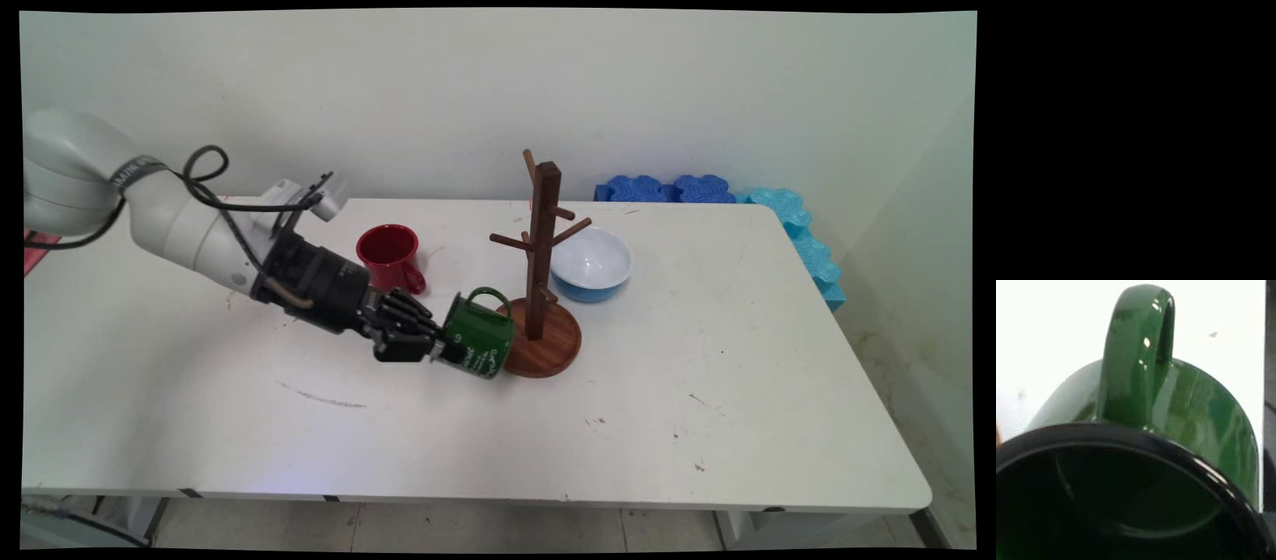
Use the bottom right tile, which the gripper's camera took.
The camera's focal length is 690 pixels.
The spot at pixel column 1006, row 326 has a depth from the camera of 18.9 inches.
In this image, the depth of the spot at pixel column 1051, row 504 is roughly 9.1 inches.
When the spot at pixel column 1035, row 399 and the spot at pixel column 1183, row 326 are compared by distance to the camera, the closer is the spot at pixel column 1035, row 399.
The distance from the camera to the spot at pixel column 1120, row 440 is 6.4 inches.
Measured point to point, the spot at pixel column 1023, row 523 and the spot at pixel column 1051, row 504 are 0.6 inches apart.
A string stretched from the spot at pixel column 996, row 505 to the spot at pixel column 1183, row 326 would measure 14.4 inches.
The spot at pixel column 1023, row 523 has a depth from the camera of 8.7 inches.
